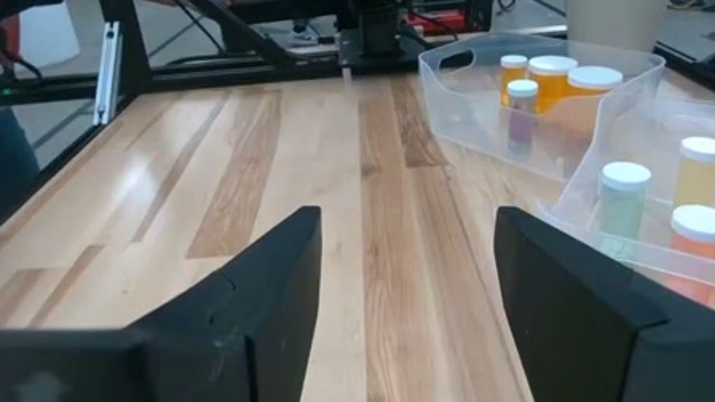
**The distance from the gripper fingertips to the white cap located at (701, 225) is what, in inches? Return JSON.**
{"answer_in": 9.2}

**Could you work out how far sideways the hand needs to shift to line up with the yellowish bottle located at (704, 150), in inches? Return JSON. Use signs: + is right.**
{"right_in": 8.7}

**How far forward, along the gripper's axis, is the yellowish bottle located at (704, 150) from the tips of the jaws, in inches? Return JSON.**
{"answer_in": 8.3}

